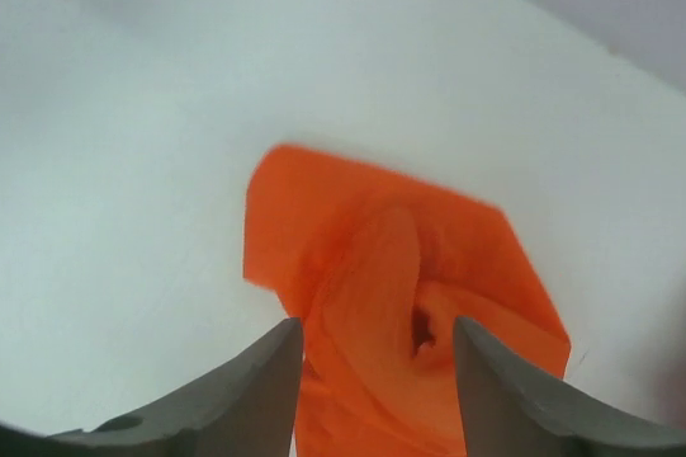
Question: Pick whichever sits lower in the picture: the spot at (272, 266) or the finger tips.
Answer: The finger tips are lower in the picture.

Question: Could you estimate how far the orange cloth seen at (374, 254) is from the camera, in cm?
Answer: 40.1 centimetres or so.

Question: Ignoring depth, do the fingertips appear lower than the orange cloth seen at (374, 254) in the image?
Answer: Yes.

